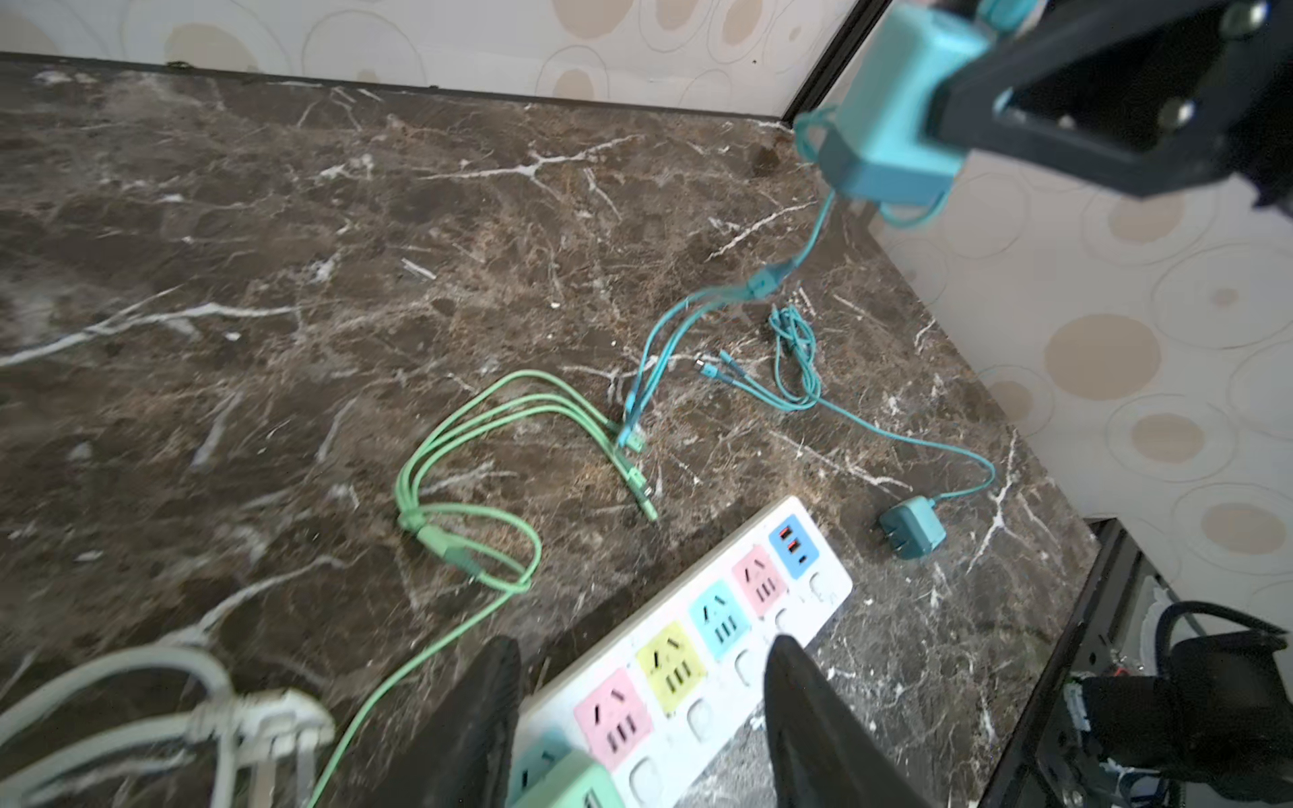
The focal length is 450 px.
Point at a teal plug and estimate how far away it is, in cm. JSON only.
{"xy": [913, 528], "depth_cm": 39.3}
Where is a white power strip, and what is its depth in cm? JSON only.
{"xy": [657, 697], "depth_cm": 24.7}
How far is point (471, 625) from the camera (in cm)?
25.4
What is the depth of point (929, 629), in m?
0.386
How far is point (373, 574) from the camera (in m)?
0.246
